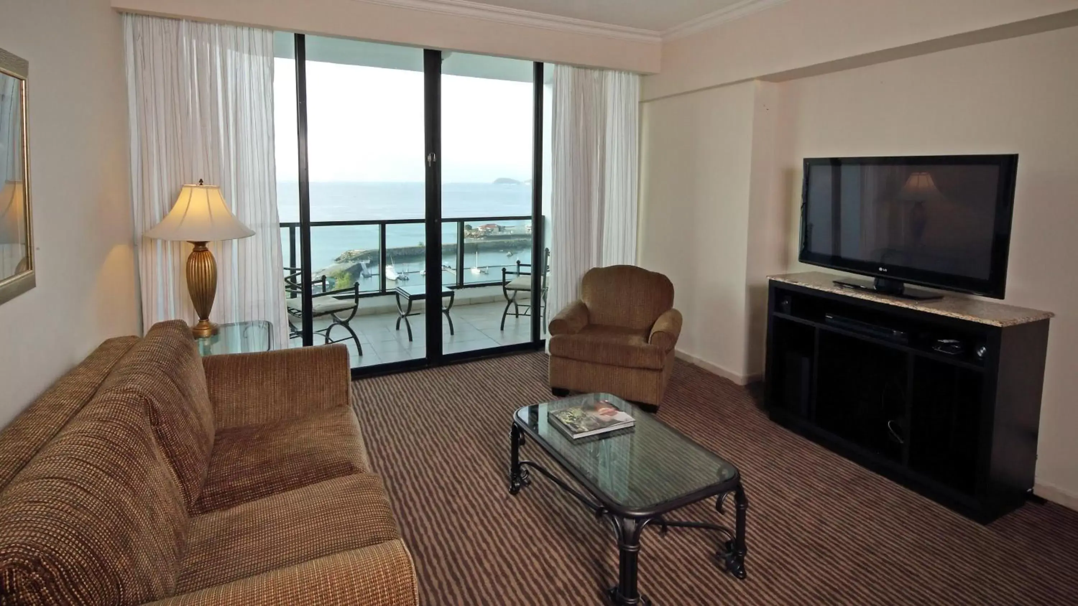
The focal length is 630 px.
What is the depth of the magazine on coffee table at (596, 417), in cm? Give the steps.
Opposite edges: (548, 414), (635, 420)
Real span ≈ 37.8 cm
Apparent span = sqrt((635 - 548)^2 + (420 - 414)^2) = 87 px
Distance = focal length * real span / apparent span = 630 * 37.8 / 87 = 273.7 cm
